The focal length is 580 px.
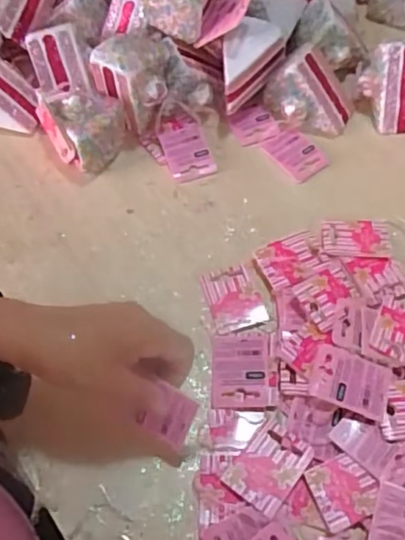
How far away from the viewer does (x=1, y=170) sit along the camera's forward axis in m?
0.59

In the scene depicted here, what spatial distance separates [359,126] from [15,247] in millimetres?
381

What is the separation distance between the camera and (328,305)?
492 millimetres

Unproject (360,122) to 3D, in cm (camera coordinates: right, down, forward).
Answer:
(17.2, -16.1, 62.6)

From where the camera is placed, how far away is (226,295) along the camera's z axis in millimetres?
514

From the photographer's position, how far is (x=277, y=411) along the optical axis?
1.517ft

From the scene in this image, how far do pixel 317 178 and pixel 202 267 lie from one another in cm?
15.9

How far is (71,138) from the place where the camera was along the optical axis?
556 millimetres

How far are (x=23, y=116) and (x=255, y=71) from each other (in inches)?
9.75

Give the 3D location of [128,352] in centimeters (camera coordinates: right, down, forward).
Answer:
(-4.8, 5.4, 38.1)

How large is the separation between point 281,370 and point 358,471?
0.10 metres

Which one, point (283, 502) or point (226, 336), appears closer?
point (283, 502)

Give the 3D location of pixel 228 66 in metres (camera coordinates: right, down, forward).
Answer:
(0.026, -0.203, 0.575)

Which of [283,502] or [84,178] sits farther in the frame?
[84,178]

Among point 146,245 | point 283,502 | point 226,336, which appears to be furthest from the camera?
point 146,245

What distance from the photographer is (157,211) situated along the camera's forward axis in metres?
0.57

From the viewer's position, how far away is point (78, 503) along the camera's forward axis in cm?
43.4

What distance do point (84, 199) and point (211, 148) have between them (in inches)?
5.64

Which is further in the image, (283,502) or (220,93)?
(220,93)

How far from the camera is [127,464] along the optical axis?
0.45 m

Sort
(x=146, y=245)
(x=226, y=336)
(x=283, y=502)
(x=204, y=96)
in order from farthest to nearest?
(x=204, y=96) → (x=146, y=245) → (x=226, y=336) → (x=283, y=502)

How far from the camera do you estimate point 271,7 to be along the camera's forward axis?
0.61 metres

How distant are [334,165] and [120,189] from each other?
0.22m
